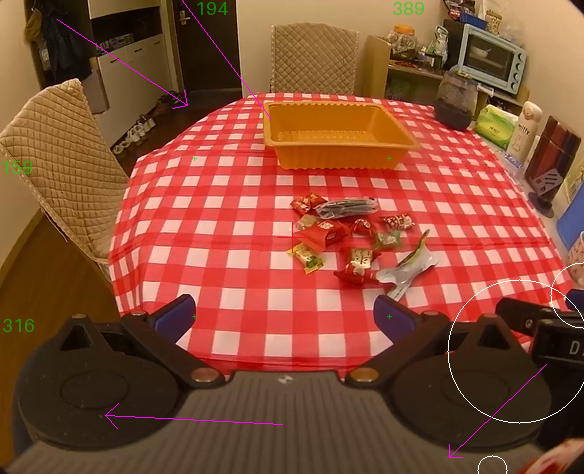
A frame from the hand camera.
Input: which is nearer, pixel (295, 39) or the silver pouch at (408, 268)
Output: The silver pouch at (408, 268).
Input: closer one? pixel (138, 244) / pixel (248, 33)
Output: Pixel (138, 244).
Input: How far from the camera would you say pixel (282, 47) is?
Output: 111.1 centimeters.
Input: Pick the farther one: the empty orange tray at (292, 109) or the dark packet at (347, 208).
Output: The empty orange tray.
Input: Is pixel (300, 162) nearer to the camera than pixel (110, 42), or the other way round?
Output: Pixel (300, 162).
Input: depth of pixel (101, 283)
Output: 119.7 centimeters.
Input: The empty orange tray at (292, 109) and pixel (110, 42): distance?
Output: 251.8 centimeters.
